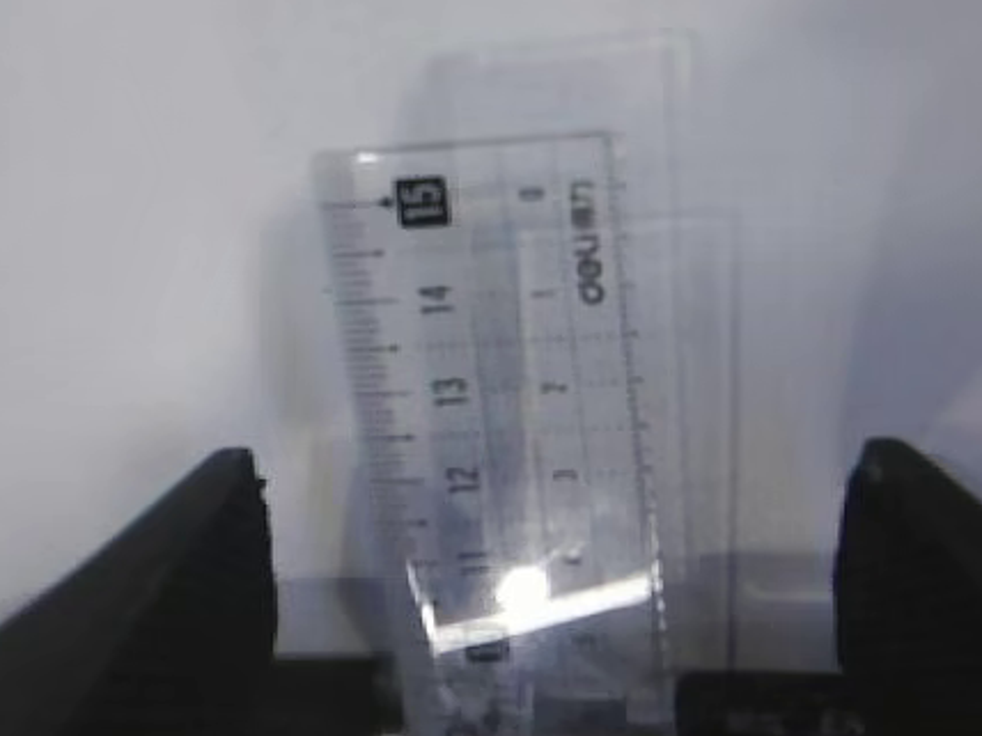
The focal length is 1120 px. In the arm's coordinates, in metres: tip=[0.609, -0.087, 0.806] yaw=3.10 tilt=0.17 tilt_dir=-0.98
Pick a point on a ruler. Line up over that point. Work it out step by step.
Ruler: pixel (508, 423)
Going straight down, the gripper lands at: (545, 476)
Error right in the image ≈ -0.002 m
Error up in the image ≈ 0.009 m
Image right, in the arm's axes = (cos(yaw), sin(yaw)) = (cos(3.10), sin(3.10)) = (-0.999, 0.042)
Image up, in the arm's axes = (-sin(yaw), cos(yaw)) = (-0.042, -0.999)
Move = error right * image right + error up * image up = -0.002 * (-0.999, 0.042) + 0.009 * (-0.042, -0.999) = (0.002, -0.009) m
Goal = tip + move = (0.609, -0.087) + (0.002, -0.009) = (0.611, -0.096) m
Distance to move = sqrt(0.002^2 + (-0.009)^2) = 0.009 m
Already lined up (within 0.02 m)? 0.009 < 0.02, so yes
